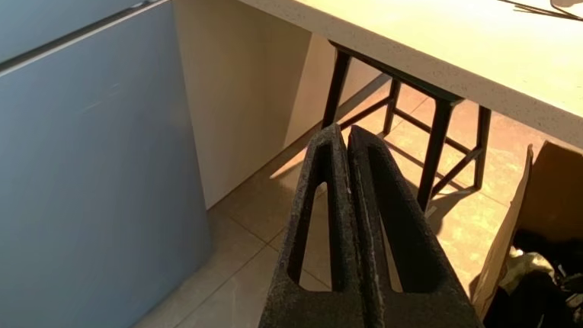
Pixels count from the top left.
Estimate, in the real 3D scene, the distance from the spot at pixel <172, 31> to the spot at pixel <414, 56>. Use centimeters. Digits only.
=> 46.0
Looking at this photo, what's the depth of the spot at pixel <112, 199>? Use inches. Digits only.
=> 37.6
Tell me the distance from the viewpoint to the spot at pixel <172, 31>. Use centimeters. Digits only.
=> 87.9
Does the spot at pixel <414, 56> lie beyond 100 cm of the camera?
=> No.
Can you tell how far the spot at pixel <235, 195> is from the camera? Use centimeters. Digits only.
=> 150.1
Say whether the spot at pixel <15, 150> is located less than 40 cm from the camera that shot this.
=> No.
